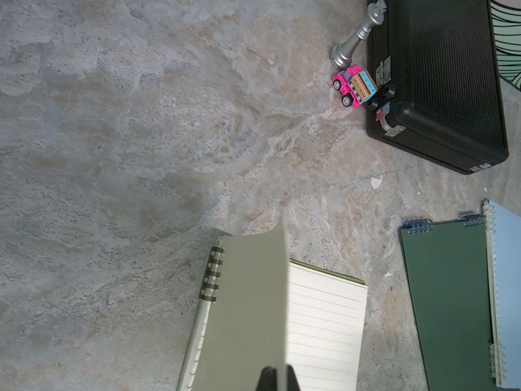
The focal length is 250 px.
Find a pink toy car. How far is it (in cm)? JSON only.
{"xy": [353, 83], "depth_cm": 31.0}
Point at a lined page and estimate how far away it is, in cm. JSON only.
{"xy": [326, 307], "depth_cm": 27.7}
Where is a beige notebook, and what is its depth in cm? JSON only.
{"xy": [298, 324], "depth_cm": 26.2}
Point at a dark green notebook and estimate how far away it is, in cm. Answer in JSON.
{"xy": [444, 249], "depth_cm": 36.5}
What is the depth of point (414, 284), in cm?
33.3
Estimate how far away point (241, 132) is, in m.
0.271
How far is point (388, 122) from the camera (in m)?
0.307
